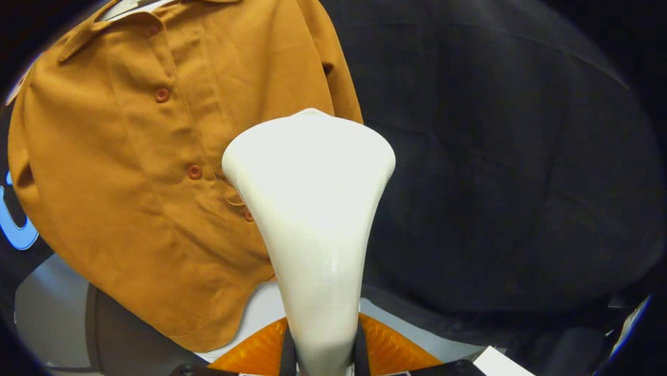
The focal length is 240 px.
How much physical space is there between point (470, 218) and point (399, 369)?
2.149ft

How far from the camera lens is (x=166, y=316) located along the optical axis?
0.650ft

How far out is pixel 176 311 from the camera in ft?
0.682

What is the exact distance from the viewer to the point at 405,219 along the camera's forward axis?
75.9cm

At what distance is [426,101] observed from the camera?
57.4cm

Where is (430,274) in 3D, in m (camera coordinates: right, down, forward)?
(0.363, 0.355, 0.771)

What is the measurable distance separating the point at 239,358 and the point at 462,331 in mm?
1071

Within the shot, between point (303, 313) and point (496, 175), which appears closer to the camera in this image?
point (303, 313)

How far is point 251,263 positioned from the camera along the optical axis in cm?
26.1

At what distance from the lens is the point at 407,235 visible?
0.779 metres

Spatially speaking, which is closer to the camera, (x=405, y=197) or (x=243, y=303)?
(x=243, y=303)

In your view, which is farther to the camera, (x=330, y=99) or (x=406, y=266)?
(x=406, y=266)

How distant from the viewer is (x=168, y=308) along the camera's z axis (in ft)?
0.659

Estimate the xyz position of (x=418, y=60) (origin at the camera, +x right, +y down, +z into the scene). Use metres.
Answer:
(0.232, -0.409, 0.535)

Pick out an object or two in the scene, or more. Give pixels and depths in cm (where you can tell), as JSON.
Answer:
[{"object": "orange-brown shirt", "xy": [146, 165], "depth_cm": 17.2}, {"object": "white garment steamer", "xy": [313, 237]}]

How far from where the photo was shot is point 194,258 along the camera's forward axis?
8.59 inches

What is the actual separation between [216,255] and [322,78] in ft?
0.860

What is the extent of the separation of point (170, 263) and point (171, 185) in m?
0.099
